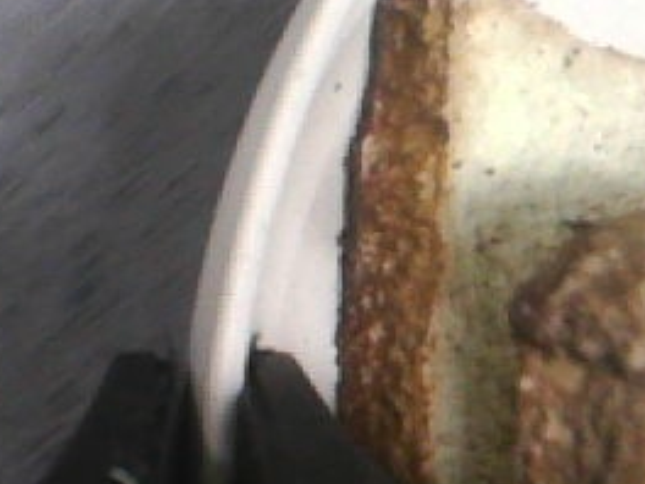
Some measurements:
Prompt: Distance, pixel (37,328) to pixel (621,316) (meters)?
Response: 0.097

Prompt: How far does pixel (18,338) lie from the point of view of this shot (meters)?
Response: 0.186

Prompt: what is distance of pixel (599,333) to the camera
Answer in meters.
Response: 0.130

